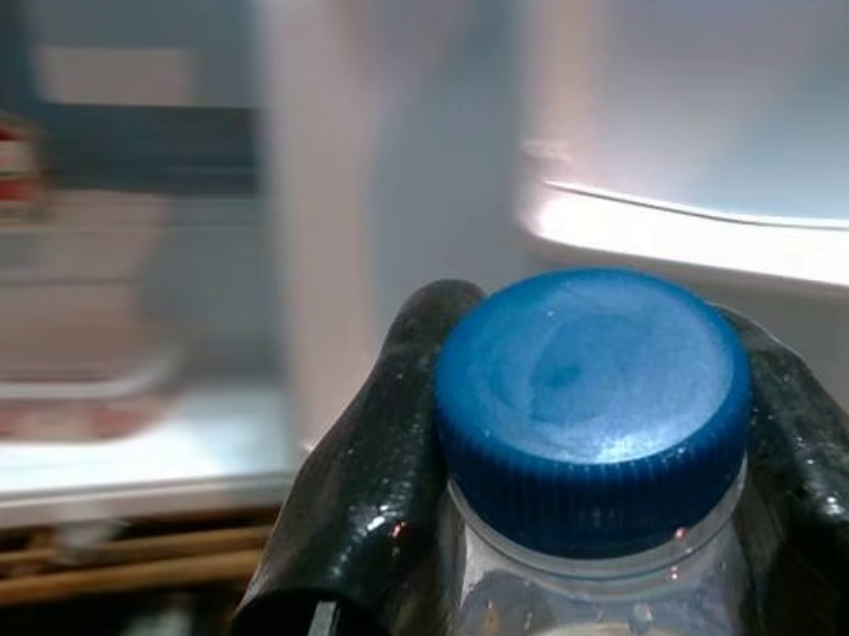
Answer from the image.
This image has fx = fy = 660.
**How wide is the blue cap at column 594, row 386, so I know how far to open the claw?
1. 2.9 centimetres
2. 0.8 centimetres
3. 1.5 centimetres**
1. 2.9 centimetres

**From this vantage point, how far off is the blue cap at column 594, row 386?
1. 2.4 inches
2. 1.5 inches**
1. 2.4 inches

